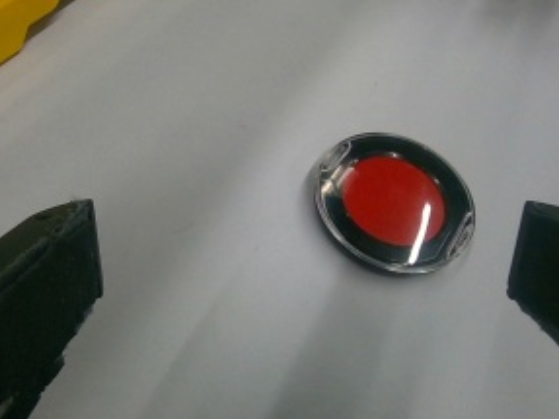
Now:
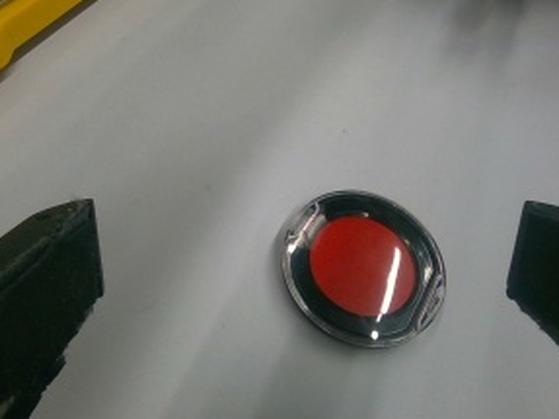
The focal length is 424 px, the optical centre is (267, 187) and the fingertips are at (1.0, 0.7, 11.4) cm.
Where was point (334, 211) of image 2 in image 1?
[365, 150]
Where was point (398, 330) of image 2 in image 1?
[429, 258]
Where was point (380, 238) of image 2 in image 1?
[411, 177]
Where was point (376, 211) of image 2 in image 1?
[407, 152]
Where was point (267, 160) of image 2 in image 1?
[300, 105]
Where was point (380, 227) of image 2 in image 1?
[411, 166]
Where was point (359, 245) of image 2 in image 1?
[391, 182]
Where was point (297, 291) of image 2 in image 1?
[330, 221]
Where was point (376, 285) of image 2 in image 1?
[408, 218]
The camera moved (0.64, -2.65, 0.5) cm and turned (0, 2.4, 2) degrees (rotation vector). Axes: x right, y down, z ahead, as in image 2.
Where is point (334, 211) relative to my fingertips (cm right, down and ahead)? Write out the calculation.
Same point in image 1: (365, 150)
Lens distortion: small
Corrected for the turn = (365, 150) rotated by (0, -2.4, -2) degrees = (345, 147)
Disparity in y = 147 - 211 = -64 px
Pixels from centre = 147 - 187 = -40 px
Depth = (focal length * move down - pixels from centre * move ahead) / disparity = (424 * (-2.65) - (-40) * 0.5) / (-64) = (-1123.6 - (-20)) / (-64) = -1103.6 / (-64) = 17.2 cm
Right of the camera = (x - centre x) * depth / focal length = (334 - 267) * 17.2 / 424 = 2.7 cm
Down from the camera = (y - centre y) * depth / focal length = (211 - 187) * 17.2 / 424 = 1.0 cm
From the fingertips = (right, down, depth) - fingertips = (2.7, 1.0, 17.2) - (1.0, 0.7, 11.4) = (1.7, 0.3, 5.8) cm
Is that point where the fingertips would close? no
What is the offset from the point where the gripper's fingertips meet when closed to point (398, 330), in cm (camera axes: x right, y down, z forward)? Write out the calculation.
Same point in image 1: (429, 258)
Lens distortion: small
Corrected for the turn = (429, 258) rotated by (0, -2.4, -2) degrees = (411, 252)
Disparity in y = 252 - 330 = -78 px
Pixels from centre = 252 - 187 = 65 px
Depth = (focal length * move down - pixels from centre * move ahead) / disparity = (424 * (-2.65) - 65 * 0.5) / (-78) = (-1123.6 - 32.5) / (-78) = -1156.1 / (-78) = 14.8 cm
Right of the camera = (x - centre x) * depth / focal length = (398 - 267) * 14.8 / 424 = 4.6 cm
Down from the camera = (y - centre y) * depth / focal length = (330 - 187) * 14.8 / 424 = 5.0 cm
From the fingertips = (right, down, depth) - fingertips = (4.6, 5.0, 14.8) - (1.0, 0.7, 11.4) = (3.6, 4.3, 3.4) cm
Is that point where the fingertips would close? no
